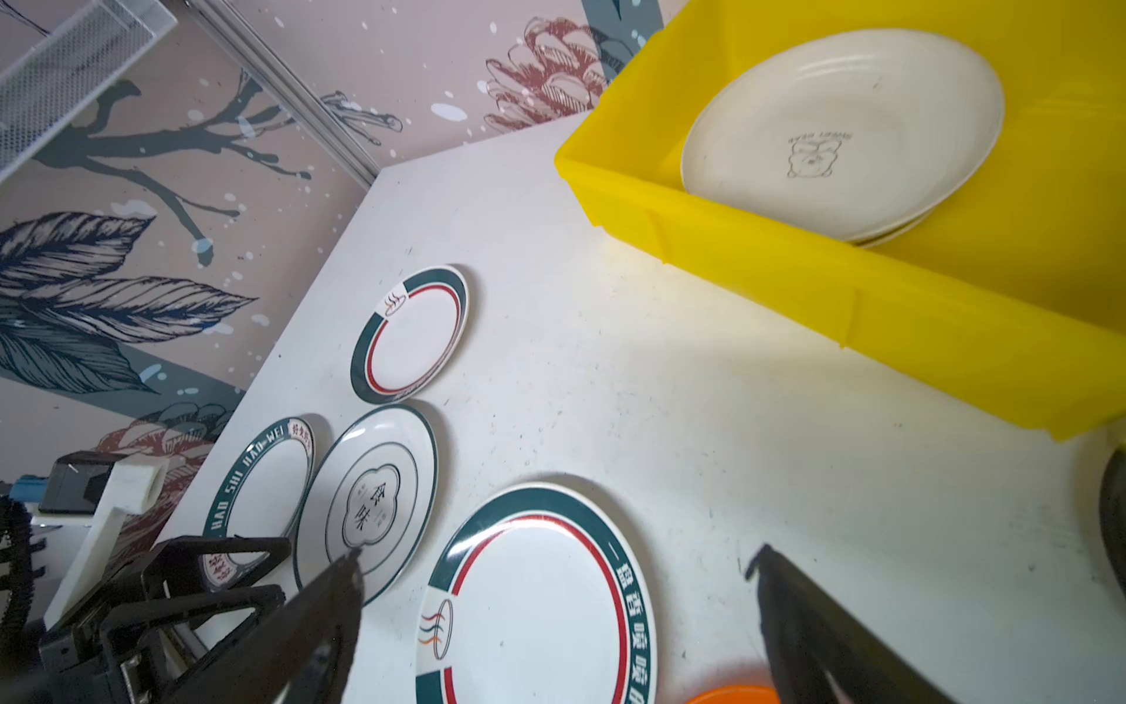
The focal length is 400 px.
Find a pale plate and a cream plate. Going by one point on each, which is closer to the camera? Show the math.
Pale plate: at (537, 607), depth ≈ 28.1 cm
Cream plate: at (412, 333), depth ≈ 49.0 cm
Comparison: 28.1 < 49.0
Closer to the camera: pale plate
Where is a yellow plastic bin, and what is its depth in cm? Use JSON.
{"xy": [987, 304], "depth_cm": 16.1}
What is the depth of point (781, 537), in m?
0.237
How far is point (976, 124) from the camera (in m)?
0.247
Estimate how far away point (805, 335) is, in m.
0.283
